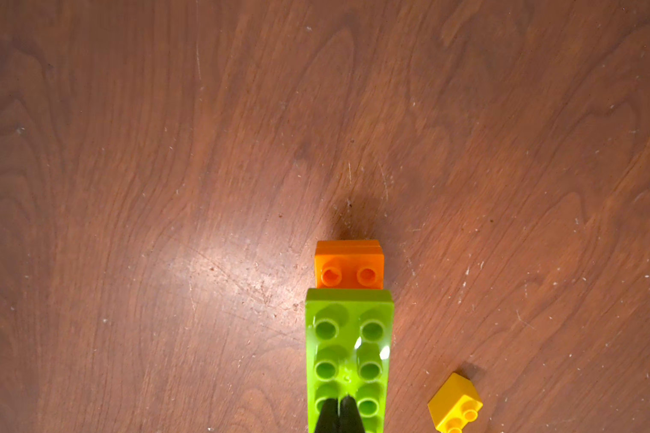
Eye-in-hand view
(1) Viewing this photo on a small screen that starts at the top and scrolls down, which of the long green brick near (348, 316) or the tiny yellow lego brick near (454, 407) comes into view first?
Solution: The long green brick
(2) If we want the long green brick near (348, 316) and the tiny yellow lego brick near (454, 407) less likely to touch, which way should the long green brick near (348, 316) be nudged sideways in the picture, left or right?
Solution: Left
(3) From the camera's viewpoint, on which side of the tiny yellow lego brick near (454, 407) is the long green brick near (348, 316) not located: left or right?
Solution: Right
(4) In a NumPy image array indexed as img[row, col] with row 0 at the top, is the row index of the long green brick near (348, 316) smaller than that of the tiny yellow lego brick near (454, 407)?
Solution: Yes
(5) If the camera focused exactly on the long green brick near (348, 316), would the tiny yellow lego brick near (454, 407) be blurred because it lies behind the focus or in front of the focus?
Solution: Behind the focus
